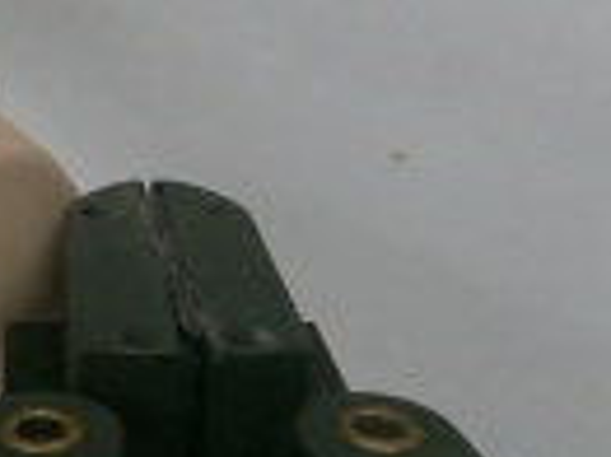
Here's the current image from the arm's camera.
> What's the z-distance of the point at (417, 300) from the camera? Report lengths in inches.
7.3 in from the camera.
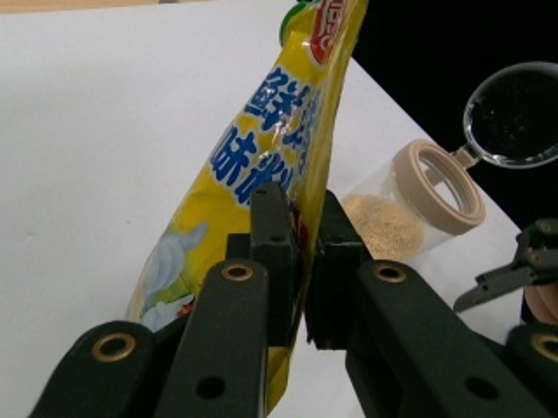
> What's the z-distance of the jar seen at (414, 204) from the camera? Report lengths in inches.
11.0 in from the camera.
